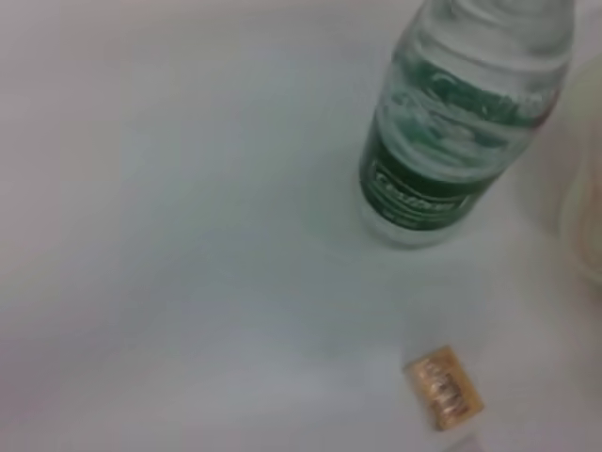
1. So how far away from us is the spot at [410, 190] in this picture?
22.8 cm.
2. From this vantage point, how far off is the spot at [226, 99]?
31.6 cm.
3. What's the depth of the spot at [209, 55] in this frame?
32.6 cm.
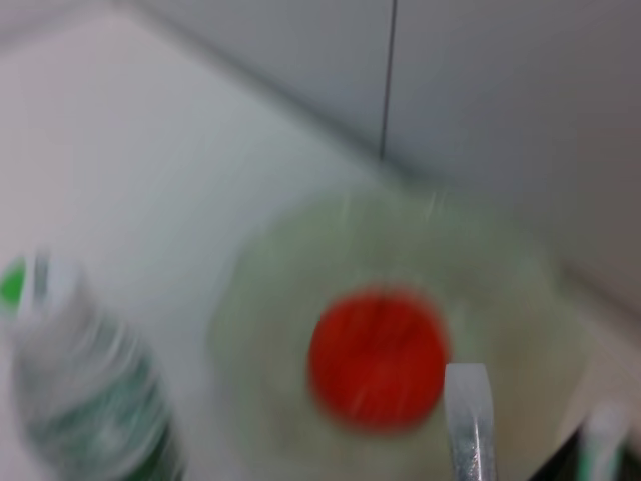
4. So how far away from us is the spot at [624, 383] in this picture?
39.9 cm.
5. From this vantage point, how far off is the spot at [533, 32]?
37.6 cm.
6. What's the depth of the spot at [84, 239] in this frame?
47.8 cm.
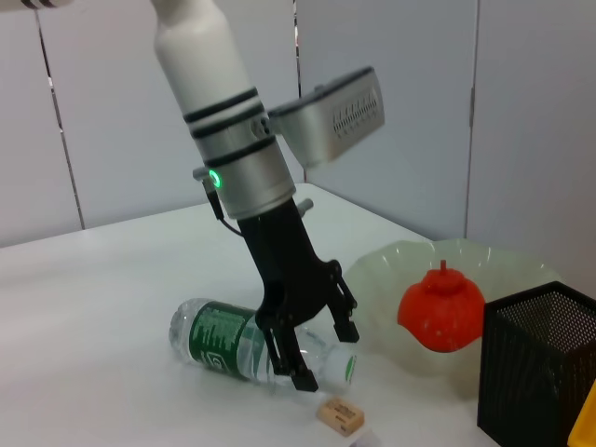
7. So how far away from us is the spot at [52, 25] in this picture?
80.6 cm.
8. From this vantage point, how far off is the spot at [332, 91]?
36.1 cm.
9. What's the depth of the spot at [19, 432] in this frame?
47.1 cm.
